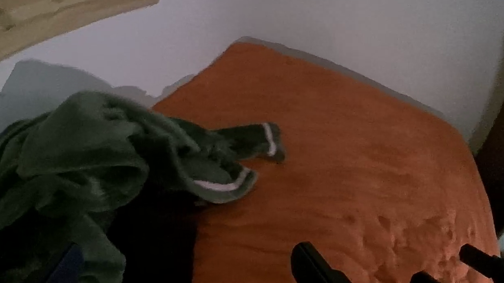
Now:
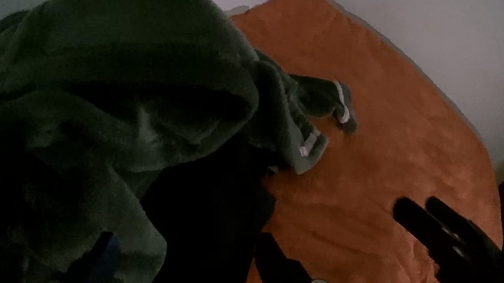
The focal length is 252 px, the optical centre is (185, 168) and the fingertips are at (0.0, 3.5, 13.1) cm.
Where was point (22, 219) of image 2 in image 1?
[35, 253]
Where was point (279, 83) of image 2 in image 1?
[171, 149]
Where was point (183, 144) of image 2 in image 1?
[119, 195]
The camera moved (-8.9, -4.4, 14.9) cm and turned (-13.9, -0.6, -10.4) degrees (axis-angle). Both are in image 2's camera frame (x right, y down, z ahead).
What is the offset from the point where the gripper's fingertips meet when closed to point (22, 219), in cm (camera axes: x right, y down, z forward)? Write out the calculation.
In image 1: (35, 253)
Lens distortion: too large to triangulate
Depth ≈ 18.3 cm
Right of the camera ≈ -14.2 cm
Down from the camera ≈ 4.5 cm
Offset = (right, down, depth) - fingertips = (-14.2, 4.5, 18.3) - (0.0, 3.5, 13.1) = (-14.2, 1.0, 5.2) cm
Between the fingers? no
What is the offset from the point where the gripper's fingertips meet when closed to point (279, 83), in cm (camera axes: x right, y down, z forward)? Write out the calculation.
In image 1: (171, 149)
Lens distortion: too large to triangulate
Depth ≈ 19.9 cm
Right of the camera ≈ 8.1 cm
Down from the camera ≈ -7.4 cm
Offset = (right, down, depth) - fingertips = (8.1, -7.4, 19.9) - (0.0, 3.5, 13.1) = (8.1, -10.9, 6.8) cm
Between the fingers? no
